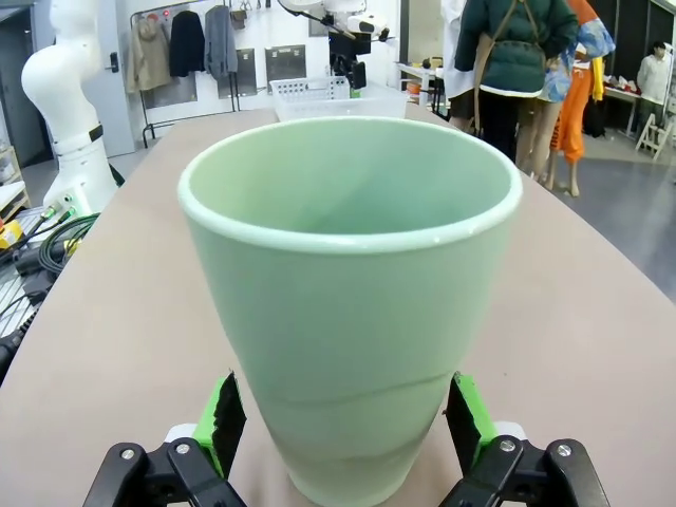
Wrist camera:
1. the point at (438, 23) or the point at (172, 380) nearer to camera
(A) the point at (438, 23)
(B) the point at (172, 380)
(B) the point at (172, 380)
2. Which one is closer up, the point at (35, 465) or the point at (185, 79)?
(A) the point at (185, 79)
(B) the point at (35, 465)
(B) the point at (35, 465)
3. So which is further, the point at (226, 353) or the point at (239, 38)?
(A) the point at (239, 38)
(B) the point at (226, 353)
(A) the point at (239, 38)
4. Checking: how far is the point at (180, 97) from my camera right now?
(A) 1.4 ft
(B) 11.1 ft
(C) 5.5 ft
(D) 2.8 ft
(B) 11.1 ft
